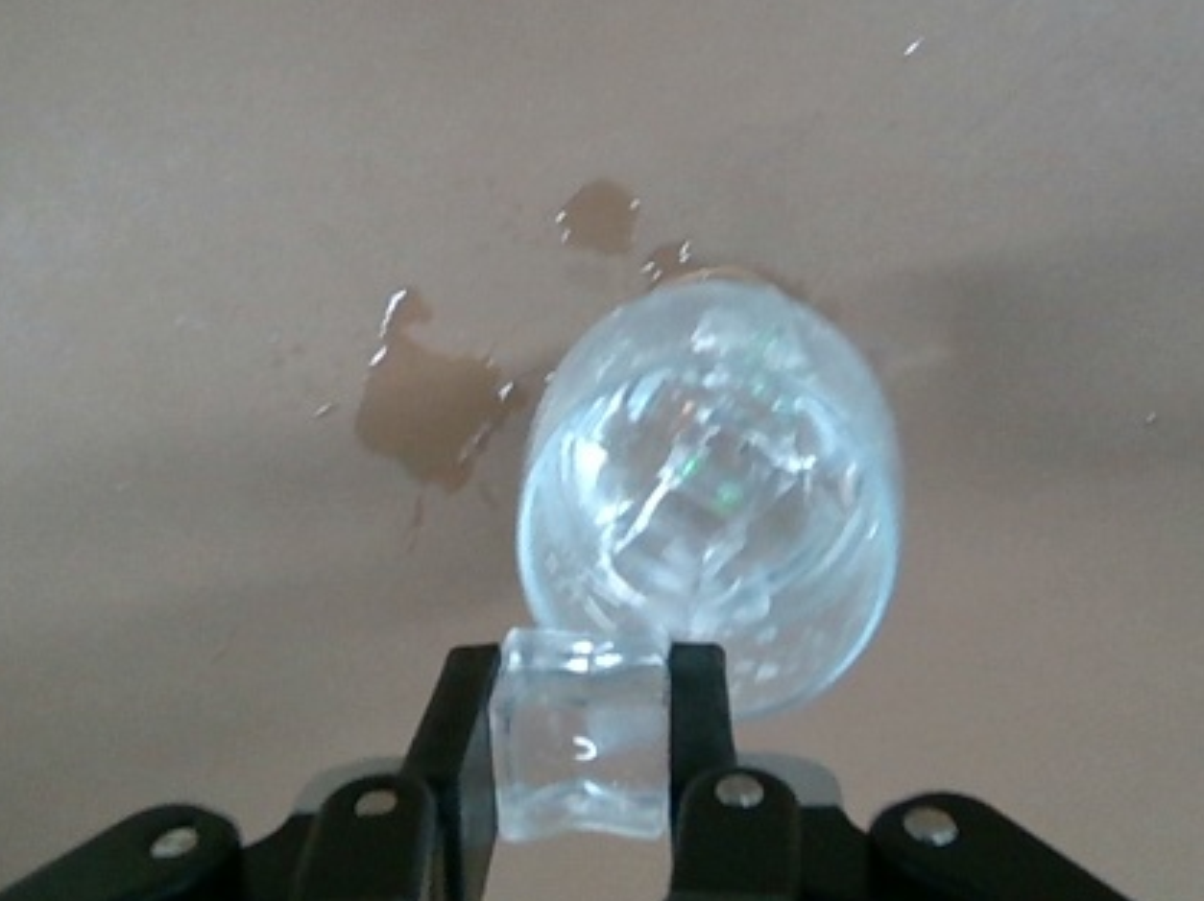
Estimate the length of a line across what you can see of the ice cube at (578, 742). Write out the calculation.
Actual span ≈ 2.5 cm
Opposite edges: (578, 634), (578, 830)
Apparent span = 830 - 634 = 196 px
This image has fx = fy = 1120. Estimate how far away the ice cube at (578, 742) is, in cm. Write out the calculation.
Depth = focal length × actual span / apparent span = 1120 × 2.5 / 196 = 14.3 cm
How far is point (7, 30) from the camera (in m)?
0.393
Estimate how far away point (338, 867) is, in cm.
10.5
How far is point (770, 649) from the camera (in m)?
0.197
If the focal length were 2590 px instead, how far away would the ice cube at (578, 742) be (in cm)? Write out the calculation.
Depth = focal length × actual span / apparent span = 2590 × 2.5 / 196 = 33.0 cm
